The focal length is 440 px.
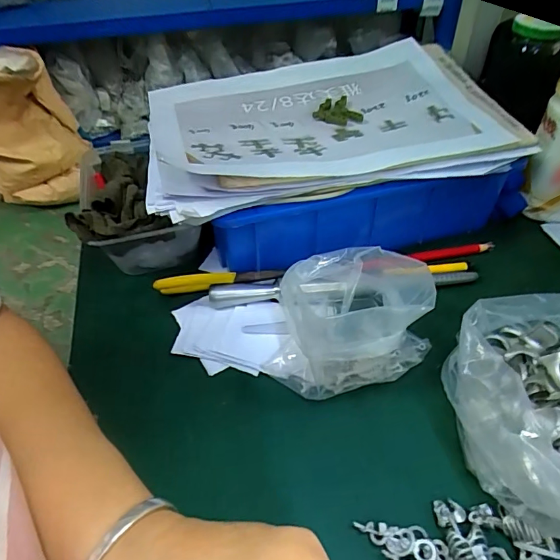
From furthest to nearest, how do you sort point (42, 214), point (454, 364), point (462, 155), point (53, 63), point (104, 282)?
point (53, 63)
point (42, 214)
point (104, 282)
point (462, 155)
point (454, 364)

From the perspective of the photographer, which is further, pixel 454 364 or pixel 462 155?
pixel 462 155

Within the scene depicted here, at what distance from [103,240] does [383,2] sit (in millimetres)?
1609

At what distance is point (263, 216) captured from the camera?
0.348 m

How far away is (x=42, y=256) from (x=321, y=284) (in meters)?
1.600

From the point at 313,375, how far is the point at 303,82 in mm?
302

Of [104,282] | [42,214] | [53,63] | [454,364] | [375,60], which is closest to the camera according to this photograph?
[454,364]

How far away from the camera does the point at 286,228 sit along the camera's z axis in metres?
0.373

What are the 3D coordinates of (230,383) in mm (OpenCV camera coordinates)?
(-38, 80, 340)

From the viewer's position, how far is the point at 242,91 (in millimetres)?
455

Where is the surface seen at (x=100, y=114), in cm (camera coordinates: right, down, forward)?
(-87.4, -80.6, 214.4)

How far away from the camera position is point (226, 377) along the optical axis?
0.344m

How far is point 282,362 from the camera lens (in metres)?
0.340

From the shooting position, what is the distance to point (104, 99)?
226.5 centimetres

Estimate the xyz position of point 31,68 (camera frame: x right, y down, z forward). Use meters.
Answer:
(-1.035, -0.884, 1.838)

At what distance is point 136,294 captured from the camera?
15.70 inches

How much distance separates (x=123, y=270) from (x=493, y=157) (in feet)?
1.116

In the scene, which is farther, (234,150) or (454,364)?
(234,150)

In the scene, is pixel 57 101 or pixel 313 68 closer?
pixel 313 68

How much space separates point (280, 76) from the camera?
0.470 meters

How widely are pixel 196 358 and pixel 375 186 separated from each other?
0.200 m

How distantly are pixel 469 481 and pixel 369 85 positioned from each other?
36.7 centimetres

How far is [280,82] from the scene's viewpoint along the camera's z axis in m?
0.460
